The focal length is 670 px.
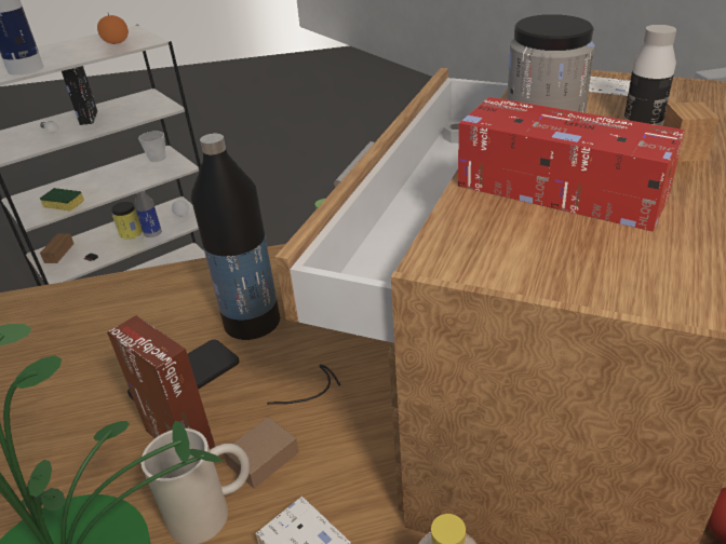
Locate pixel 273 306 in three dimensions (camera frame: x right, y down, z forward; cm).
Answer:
(-13.5, 5.2, 102.2)

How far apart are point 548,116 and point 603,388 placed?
0.842ft

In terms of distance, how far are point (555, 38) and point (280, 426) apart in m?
0.553

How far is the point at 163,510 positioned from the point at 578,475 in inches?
17.02

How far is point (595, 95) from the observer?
816mm

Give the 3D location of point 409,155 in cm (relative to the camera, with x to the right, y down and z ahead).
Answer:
(5.9, -14.6, 83.4)

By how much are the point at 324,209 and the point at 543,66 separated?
0.268 meters

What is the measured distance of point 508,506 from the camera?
65.3cm

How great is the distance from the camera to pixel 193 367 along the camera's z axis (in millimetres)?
971

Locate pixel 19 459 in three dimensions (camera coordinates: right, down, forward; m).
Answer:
(-0.433, 0.237, 0.870)

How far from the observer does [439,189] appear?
817 mm

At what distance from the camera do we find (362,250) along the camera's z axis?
2.360 ft

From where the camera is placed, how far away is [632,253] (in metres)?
0.543

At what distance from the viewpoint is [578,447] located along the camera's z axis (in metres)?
0.568

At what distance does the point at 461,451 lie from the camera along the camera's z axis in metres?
0.632

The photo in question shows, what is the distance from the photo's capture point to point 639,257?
0.537 metres

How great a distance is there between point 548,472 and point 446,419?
0.343 feet
